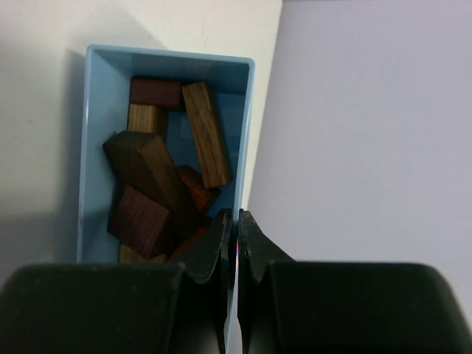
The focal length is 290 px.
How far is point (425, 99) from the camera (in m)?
0.50
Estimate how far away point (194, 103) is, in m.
0.15
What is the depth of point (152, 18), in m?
0.18
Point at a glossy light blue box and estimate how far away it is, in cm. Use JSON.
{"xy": [110, 66], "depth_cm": 13.7}
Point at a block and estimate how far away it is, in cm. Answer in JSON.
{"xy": [207, 130], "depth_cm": 15.5}
